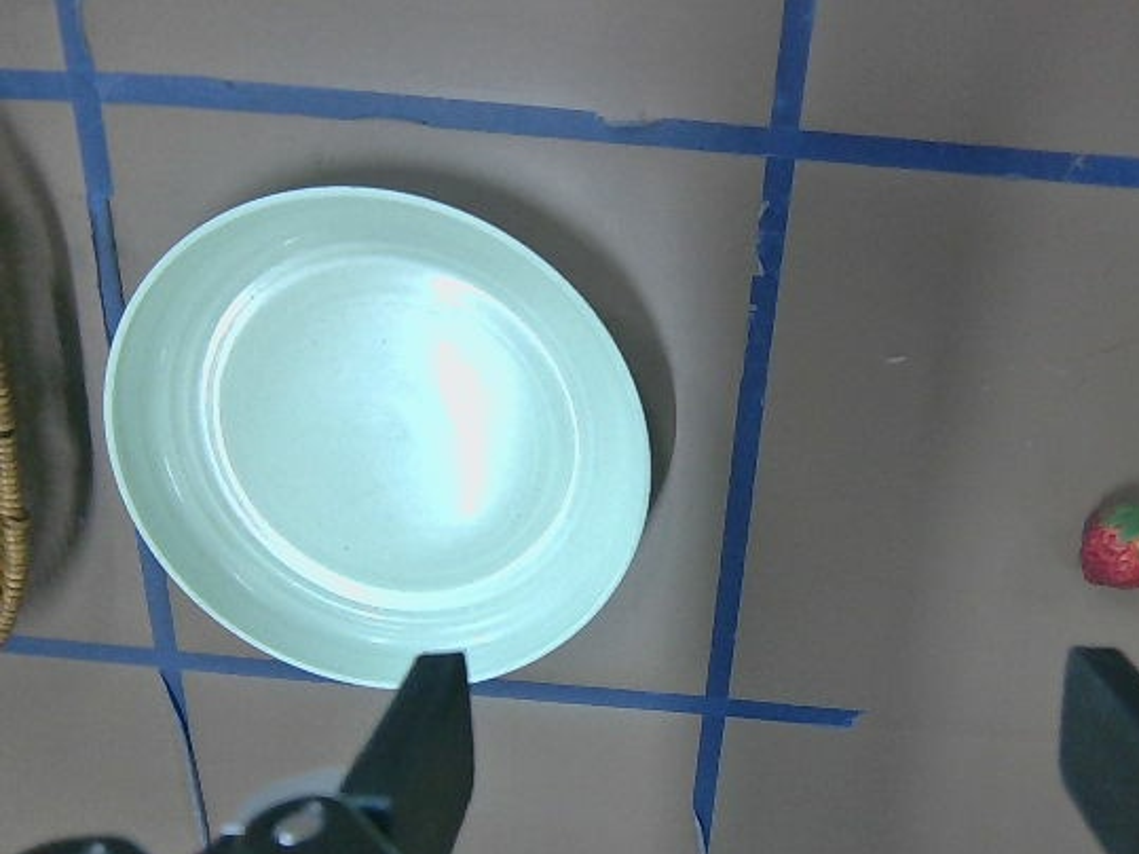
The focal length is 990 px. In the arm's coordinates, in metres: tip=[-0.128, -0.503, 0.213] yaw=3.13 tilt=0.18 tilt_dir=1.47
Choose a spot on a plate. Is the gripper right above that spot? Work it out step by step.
Plate: pixel (377, 436)
Where the gripper would land: (745, 321)
Error right in the image ≈ -0.140 m
Error up in the image ≈ -0.042 m
Image right, in the arm's axes = (cos(yaw), sin(yaw)) = (cos(3.13), sin(3.13)) = (-1.000, 0.012)
Image up, in the arm's axes = (-sin(yaw), cos(yaw)) = (-0.012, -1.000)
Move = error right × image right + error up × image up = -0.140 × (-1.000, 0.012) + (-0.042) × (-0.012, -1.000) = (0.141, 0.040) m
New position = tip + move = (-0.128, -0.503) + (0.141, 0.040) = (0.013, -0.463) m
Distance to move = √(0.141² + 0.040²) = 0.147 m
Lined up (within 0.02 m)? 0.147 ≥ 0.02, so no
